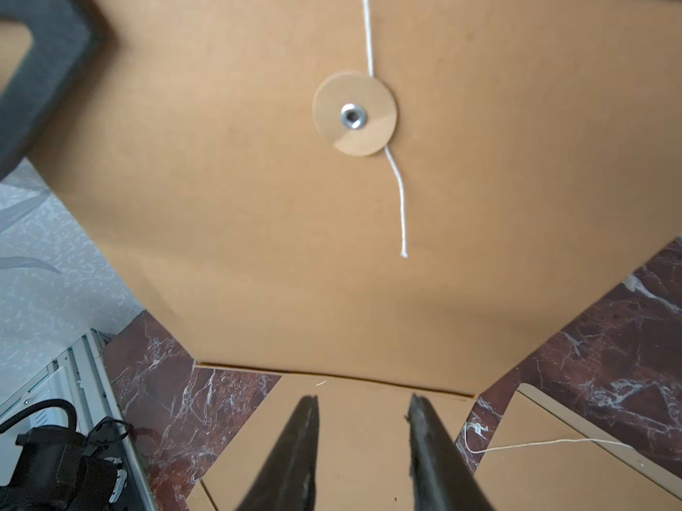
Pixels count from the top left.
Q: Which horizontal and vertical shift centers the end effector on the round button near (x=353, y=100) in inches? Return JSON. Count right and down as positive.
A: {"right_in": -0.1, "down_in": -3.0}
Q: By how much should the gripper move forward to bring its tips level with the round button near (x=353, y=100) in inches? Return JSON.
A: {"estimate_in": 1.3}
